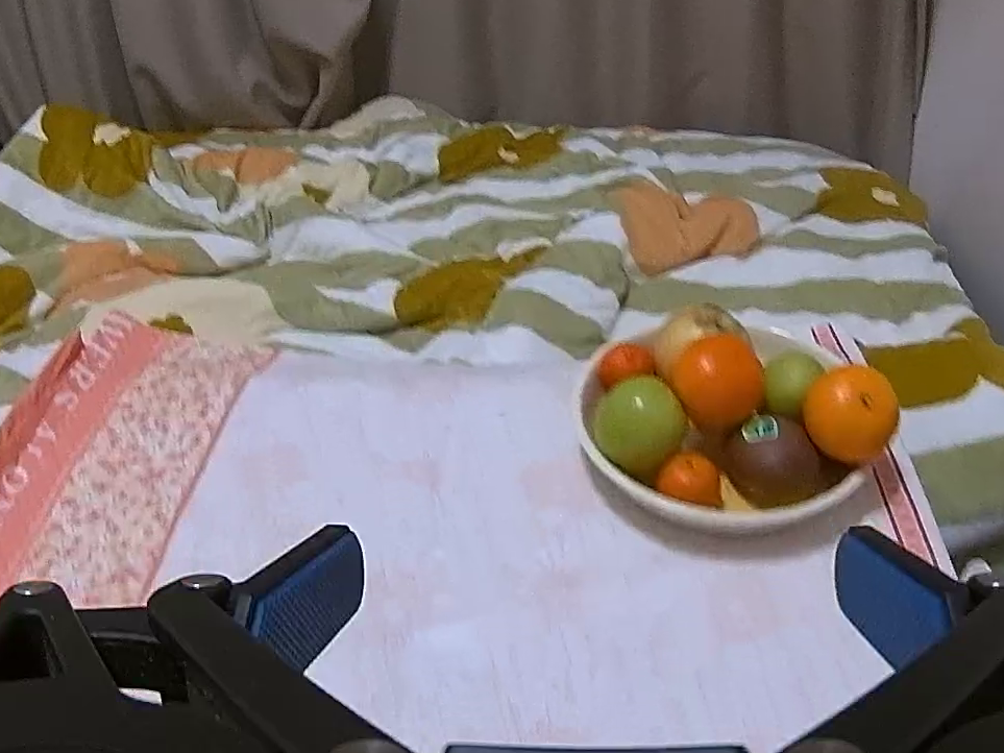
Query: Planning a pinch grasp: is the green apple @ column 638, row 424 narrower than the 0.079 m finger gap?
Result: Yes
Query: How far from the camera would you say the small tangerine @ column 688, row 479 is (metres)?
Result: 0.440
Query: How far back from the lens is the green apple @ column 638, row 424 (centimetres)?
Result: 44.4
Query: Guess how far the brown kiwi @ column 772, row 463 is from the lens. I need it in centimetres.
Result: 44.2
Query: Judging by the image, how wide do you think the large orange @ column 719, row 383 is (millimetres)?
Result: 53
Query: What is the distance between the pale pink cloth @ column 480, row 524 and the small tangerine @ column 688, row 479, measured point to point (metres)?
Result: 0.126
